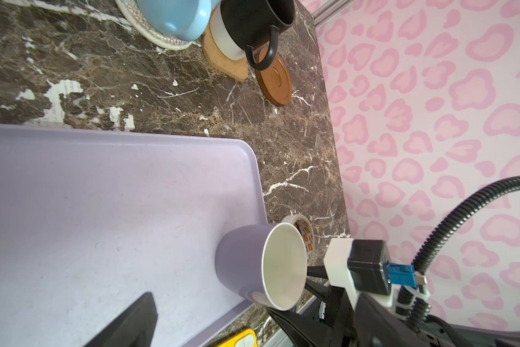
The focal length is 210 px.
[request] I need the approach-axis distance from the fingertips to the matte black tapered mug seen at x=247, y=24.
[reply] approximately 0.277m
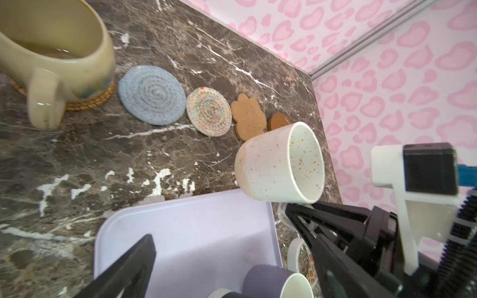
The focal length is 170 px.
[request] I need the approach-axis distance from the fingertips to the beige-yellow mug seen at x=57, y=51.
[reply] approximately 0.192m
